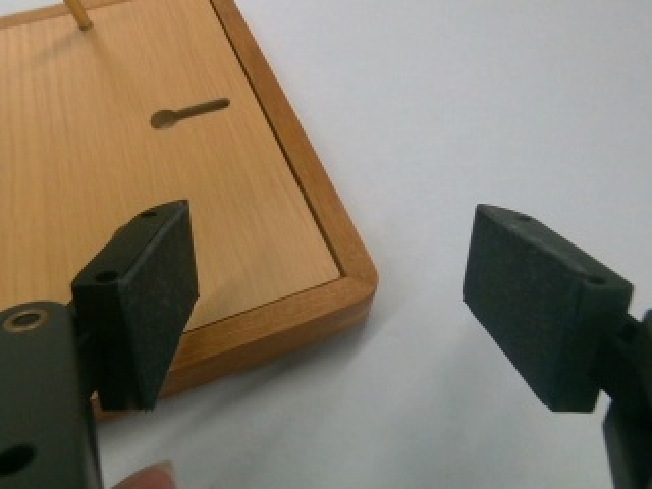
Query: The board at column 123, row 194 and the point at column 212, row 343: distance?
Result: 2.7 inches
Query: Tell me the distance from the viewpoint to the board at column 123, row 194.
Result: 6.0 inches
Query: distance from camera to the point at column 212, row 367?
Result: 4.8 inches
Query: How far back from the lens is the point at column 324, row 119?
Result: 7.1 inches
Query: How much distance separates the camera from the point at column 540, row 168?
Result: 6.7 inches
